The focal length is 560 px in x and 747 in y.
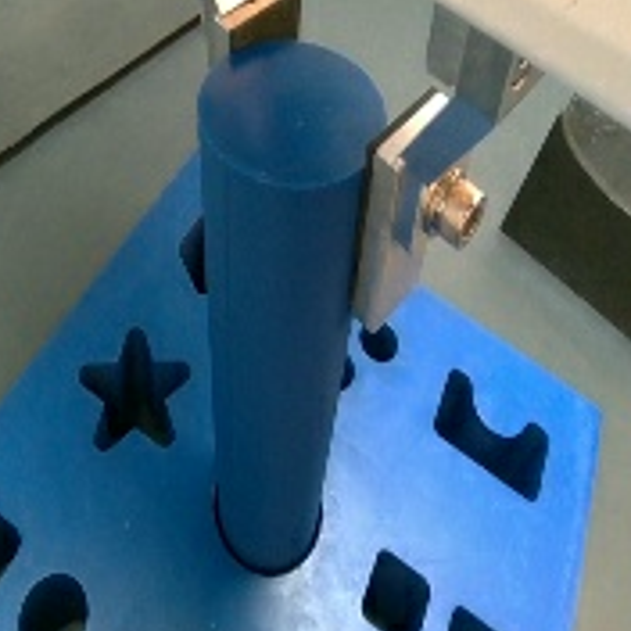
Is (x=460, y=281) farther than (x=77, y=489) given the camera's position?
Yes

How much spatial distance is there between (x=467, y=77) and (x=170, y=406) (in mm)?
164

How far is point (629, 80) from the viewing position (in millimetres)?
67

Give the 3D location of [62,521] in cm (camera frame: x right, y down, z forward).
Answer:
(-9.3, 5.7, 19.9)

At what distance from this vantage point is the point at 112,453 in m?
0.214

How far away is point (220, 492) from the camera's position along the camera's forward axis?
18.9 cm

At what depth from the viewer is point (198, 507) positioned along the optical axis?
0.213m

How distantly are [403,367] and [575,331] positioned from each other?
0.543ft

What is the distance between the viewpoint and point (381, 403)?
252mm

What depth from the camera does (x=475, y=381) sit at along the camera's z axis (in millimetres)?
269

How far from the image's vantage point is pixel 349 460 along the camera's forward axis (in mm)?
236

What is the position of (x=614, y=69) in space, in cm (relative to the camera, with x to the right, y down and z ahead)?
(3.5, -2.1, 6.8)

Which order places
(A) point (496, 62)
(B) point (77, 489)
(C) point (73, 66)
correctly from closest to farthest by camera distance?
(A) point (496, 62), (B) point (77, 489), (C) point (73, 66)

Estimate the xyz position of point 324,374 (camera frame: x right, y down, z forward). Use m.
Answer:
(0.002, 0.012, 0.146)

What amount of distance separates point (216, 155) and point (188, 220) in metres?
0.171

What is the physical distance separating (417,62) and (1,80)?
0.311 m

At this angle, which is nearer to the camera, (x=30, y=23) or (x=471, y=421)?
(x=471, y=421)

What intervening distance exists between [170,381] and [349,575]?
0.325ft

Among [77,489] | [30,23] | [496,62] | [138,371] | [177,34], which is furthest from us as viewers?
[177,34]

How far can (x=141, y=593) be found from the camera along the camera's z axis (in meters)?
0.194

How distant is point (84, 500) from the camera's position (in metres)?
0.204

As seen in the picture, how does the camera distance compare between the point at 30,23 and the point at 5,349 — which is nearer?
the point at 5,349

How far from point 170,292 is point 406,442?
11.8cm
